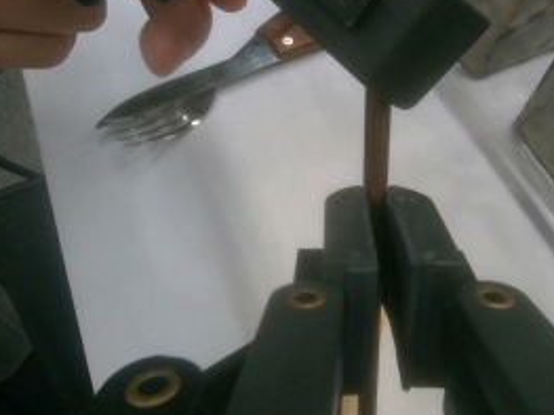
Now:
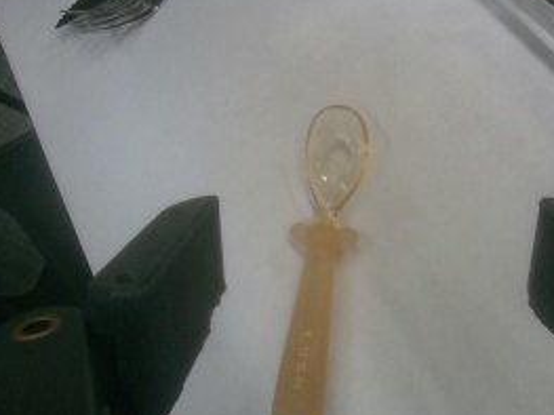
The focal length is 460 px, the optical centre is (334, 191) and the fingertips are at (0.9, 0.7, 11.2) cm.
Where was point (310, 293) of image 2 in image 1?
out of view
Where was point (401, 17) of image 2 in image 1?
[426, 179]
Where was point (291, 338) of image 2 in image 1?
out of view
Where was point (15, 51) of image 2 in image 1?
[49, 138]
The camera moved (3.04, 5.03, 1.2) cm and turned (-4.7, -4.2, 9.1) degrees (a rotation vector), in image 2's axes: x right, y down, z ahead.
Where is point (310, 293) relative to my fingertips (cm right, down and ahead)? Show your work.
In image 1: out of view, so can't triangulate
Depth by eye: about 17.4 cm
Right of the camera = (x - centre x) * depth / focal length = (310 - 334) * 17.4 / 460 = -0.9 cm
Down from the camera = (y - centre y) * depth / focal length = (293 - 191) * 17.4 / 460 = 3.9 cm
Offset = (right, down, depth) - fingertips = (-0.9, 3.9, 17.4) - (0.9, 0.7, 11.2) = (-1.8, 3.2, 6.2) cm
If I closed now, would that point be between the fingertips? no
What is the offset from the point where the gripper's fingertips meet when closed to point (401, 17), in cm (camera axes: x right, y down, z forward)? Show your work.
In image 1: (426, 179)
Lens distortion: small
Without the rotation = (426, 179) rotated by (4.7, 4.2, -9.1) degrees = (456, 123)
Shift in y = 123 - 17 = 106 px
Pixels from centre = 123 - 191 = -68 px
Depth = (focal length * move down - pixels from centre * move ahead) / shift = (460 * 5.03 - (-68) * 1.2) / 106 = (2313.8 - (-81.6)) / 106 = 2395.4 / 106 = 22.6 cm
Right of the camera = (x - centre x) * depth / focal length = (401 - 334) * 22.6 / 460 = 3.3 cm
Down from the camera = (y - centre y) * depth / focal length = (17 - 191) * 22.6 / 460 = -8.5 cm
Offset = (right, down, depth) - fingertips = (3.3, -8.5, 22.6) - (0.9, 0.7, 11.2) = (2.4, -9.2, 11.4) cm
If I closed now, would that point be between the fingertips? no
